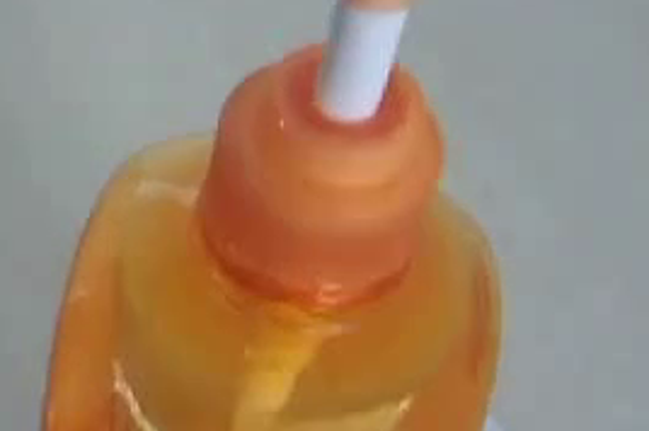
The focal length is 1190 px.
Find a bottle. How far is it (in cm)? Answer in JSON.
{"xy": [279, 332], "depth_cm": 19.3}
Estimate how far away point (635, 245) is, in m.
0.54
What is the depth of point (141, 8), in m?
0.59
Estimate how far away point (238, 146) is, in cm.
18.5
